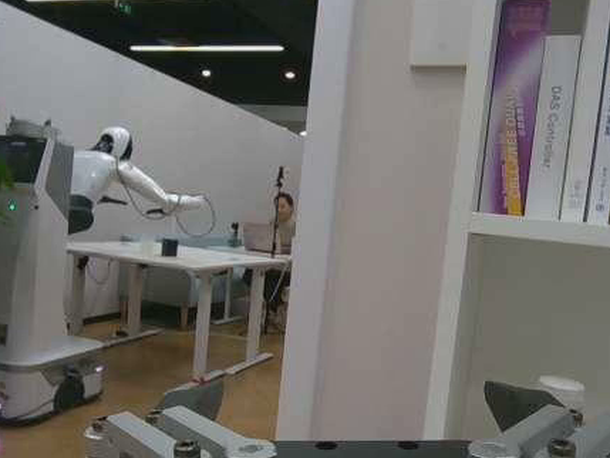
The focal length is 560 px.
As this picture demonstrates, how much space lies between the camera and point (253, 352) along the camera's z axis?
3.808m

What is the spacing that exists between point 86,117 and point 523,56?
14.133ft

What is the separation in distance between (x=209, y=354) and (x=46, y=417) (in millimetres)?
1476

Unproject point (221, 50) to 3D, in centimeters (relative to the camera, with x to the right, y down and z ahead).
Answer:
(-101.8, -216.8, 697.0)

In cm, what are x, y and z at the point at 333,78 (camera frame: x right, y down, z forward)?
(4.0, -20.7, 78.4)

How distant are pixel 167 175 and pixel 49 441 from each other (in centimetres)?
310.0

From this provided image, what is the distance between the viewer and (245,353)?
13.384 feet

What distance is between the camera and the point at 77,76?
4284 millimetres

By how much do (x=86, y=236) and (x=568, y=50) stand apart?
4158mm

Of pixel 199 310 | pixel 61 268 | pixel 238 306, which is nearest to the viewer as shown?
pixel 61 268

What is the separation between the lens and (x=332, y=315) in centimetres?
79.5

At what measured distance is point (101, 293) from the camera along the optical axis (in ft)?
14.541

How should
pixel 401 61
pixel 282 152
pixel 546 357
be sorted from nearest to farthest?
pixel 546 357
pixel 401 61
pixel 282 152

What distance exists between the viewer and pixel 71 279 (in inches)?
144.54

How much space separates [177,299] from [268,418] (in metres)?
1.915

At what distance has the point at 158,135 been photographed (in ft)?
16.564

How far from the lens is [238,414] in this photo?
9.581 ft

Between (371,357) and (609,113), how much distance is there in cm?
43.9

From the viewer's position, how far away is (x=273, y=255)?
4284mm

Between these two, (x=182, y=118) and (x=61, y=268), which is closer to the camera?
(x=61, y=268)

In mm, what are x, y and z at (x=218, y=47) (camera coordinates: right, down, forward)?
(-1042, -2180, 6902)

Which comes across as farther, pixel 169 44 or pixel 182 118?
pixel 169 44

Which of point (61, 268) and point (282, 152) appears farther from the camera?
point (282, 152)
